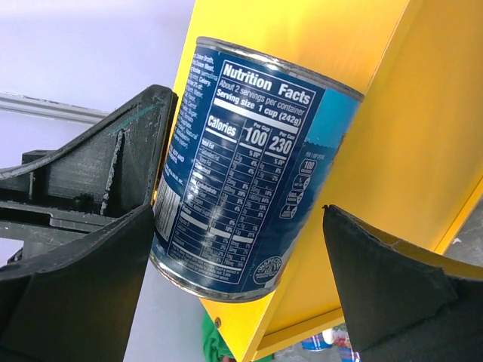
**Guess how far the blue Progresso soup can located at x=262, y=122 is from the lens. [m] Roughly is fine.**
0.11 meters.

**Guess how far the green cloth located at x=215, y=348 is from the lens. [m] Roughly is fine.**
0.73 meters.

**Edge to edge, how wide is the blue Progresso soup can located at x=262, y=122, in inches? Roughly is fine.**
3 inches.

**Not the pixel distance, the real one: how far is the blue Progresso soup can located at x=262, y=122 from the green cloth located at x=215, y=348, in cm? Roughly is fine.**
77 centimeters.

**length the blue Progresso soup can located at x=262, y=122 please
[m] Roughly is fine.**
0.11 meters.

